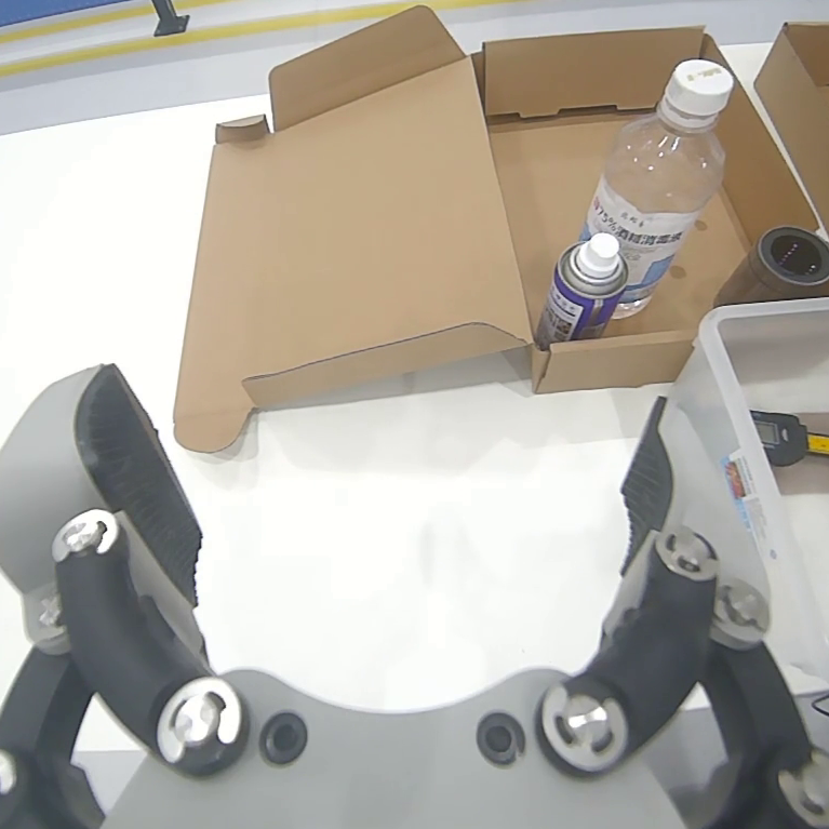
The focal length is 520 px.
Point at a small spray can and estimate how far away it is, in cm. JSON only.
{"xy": [591, 272], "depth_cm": 30.3}
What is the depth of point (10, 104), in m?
2.041
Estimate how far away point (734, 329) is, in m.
0.302
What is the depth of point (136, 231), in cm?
49.4
